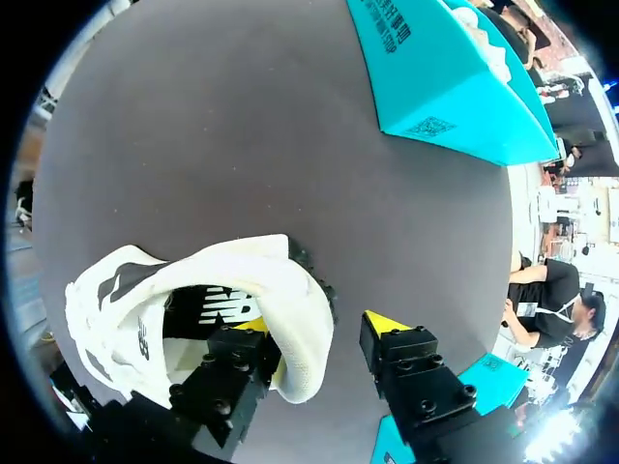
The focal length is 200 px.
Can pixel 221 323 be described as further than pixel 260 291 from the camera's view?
Yes

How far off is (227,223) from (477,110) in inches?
9.40

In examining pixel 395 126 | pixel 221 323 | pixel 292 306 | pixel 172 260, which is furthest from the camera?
pixel 395 126

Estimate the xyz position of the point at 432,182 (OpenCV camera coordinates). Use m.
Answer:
(0.132, -0.067, 0.214)

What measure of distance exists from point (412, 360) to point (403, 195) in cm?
17.3

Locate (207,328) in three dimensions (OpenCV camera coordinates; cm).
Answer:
(-8.6, 6.7, 12.3)

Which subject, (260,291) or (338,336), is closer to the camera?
(260,291)

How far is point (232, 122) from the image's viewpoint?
0.504ft

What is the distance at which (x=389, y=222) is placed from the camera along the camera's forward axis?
0.656ft

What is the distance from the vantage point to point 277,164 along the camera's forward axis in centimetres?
16.8

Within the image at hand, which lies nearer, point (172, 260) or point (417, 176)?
point (172, 260)

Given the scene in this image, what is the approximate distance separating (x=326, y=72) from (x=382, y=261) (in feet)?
0.717

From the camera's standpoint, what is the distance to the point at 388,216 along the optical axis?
0.653ft

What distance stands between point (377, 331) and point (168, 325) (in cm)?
15.0

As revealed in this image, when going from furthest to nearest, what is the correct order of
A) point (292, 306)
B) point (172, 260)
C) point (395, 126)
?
point (395, 126)
point (172, 260)
point (292, 306)

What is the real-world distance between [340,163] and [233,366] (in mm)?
178

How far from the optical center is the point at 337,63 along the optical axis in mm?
174

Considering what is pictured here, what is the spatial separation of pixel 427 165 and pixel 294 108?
0.538 feet

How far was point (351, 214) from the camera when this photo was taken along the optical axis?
189mm

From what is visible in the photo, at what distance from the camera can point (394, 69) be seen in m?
0.141

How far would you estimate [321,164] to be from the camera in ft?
0.585

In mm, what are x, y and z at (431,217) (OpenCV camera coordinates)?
(128, -23, 216)

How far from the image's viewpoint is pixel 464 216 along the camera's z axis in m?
0.233
